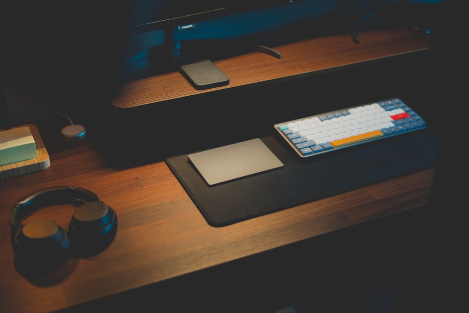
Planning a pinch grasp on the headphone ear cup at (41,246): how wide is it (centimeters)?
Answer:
I'd put it at 8.9 centimeters.
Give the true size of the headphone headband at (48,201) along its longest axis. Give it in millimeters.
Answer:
Around 160 millimeters long.
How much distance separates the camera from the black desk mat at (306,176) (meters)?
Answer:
The camera is 1.386 meters from the black desk mat at (306,176).
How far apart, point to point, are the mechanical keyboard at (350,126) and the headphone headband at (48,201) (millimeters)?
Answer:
Around 658 millimeters, point to point.
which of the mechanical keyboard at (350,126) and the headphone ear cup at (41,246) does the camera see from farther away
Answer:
That would be the mechanical keyboard.
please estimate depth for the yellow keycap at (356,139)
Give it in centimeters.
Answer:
About 147.7 centimeters from the camera.
